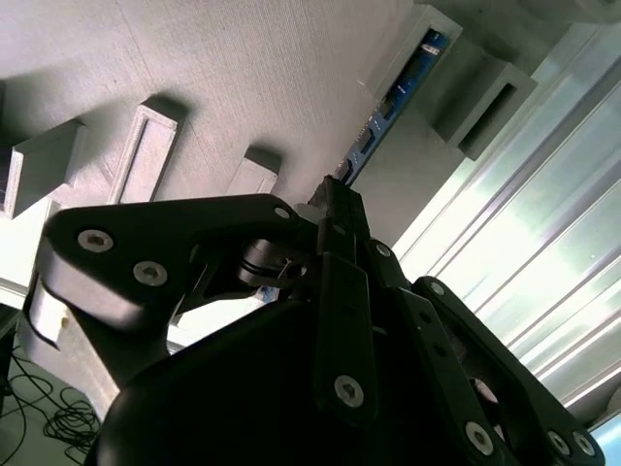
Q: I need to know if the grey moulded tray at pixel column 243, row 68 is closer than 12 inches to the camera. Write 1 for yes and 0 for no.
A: 1
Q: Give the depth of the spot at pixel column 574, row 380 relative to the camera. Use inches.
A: 10.5 inches
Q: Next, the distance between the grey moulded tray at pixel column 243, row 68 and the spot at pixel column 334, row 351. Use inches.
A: 5.1 inches
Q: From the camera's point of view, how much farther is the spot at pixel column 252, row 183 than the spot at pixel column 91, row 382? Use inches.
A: 4.2 inches
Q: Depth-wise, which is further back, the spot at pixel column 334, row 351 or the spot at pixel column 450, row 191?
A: the spot at pixel column 450, row 191
